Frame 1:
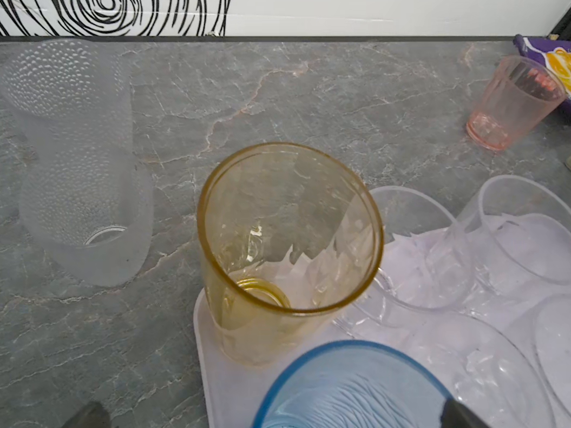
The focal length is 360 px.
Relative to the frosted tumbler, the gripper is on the left.
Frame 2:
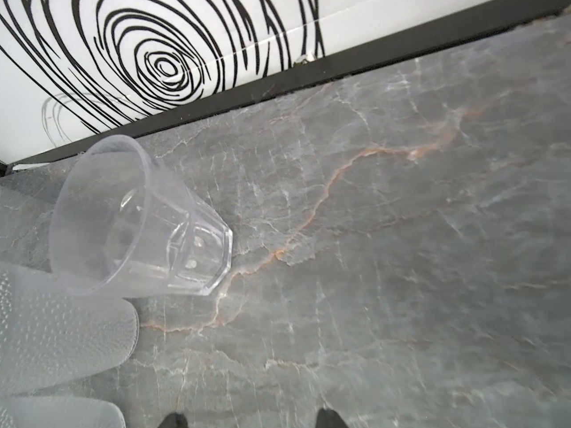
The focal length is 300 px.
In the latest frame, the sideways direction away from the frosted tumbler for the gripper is right.
